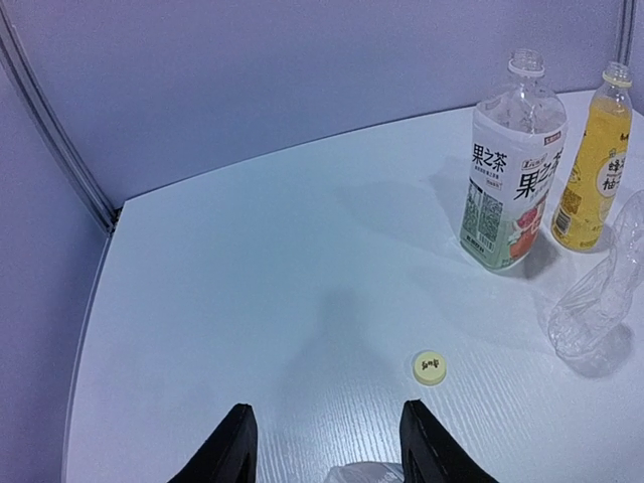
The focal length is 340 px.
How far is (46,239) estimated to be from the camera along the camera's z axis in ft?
1.337

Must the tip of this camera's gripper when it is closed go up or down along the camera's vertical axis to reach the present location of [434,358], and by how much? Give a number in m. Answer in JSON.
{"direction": "down", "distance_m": 0.061}

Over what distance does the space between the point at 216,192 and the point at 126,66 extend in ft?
0.834

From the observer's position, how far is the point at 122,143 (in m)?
0.511

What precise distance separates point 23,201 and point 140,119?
0.748 feet

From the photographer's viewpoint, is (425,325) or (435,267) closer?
(425,325)

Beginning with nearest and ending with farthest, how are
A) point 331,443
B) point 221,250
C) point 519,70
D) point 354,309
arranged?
1. point 519,70
2. point 331,443
3. point 354,309
4. point 221,250

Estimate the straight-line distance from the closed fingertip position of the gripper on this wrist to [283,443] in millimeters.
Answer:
224

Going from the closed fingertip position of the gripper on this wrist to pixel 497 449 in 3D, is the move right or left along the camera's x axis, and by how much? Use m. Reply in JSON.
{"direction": "right", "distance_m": 0.153}

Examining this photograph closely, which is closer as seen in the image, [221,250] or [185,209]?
[221,250]

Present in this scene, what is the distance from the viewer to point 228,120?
52.3 centimetres

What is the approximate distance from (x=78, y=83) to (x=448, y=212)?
580mm

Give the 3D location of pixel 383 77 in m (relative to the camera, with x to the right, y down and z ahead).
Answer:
(0.112, -0.254, 0.508)

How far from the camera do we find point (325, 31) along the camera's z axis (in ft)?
1.452

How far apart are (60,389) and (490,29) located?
2.797 ft

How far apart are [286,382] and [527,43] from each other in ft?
2.172

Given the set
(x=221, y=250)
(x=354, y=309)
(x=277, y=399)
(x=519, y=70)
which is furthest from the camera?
(x=221, y=250)

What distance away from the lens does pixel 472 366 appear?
280mm

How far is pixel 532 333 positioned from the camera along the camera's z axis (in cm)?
28.3

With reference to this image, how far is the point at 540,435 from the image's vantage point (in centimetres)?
21.6

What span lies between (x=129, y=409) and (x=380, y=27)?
1.997 feet

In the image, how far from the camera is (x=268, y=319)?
0.367m

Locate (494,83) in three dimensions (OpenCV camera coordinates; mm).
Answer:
(330, -279, 529)

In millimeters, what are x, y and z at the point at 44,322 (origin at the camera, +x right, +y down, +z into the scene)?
(-366, 118, 358)

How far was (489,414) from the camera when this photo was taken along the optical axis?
24.5 centimetres

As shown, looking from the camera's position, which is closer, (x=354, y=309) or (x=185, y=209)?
(x=354, y=309)

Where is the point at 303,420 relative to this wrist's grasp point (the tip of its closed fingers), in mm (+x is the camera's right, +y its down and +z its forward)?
(-10, 116, 189)
